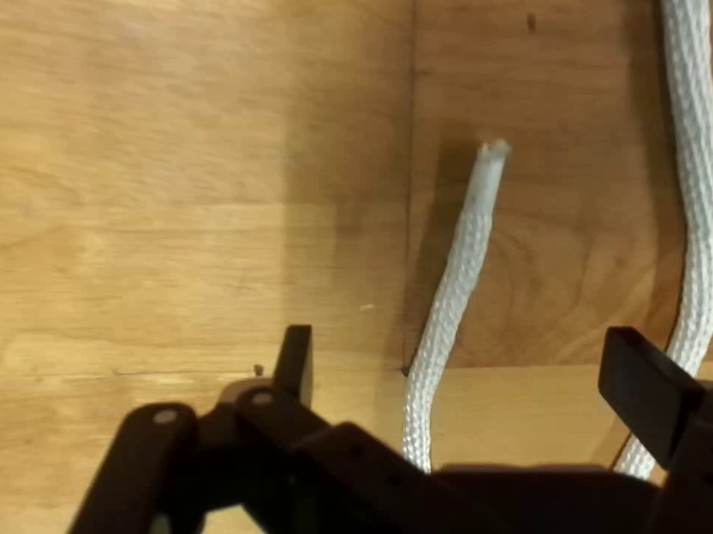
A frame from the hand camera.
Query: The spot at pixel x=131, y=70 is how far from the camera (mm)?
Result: Around 187 millimeters.
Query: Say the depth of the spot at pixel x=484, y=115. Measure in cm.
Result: I'd estimate 19.9 centimeters.
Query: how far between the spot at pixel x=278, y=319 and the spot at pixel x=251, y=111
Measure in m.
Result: They're about 0.086 meters apart.
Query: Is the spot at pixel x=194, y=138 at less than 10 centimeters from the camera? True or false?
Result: False.
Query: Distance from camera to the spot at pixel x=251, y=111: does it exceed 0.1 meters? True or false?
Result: True.
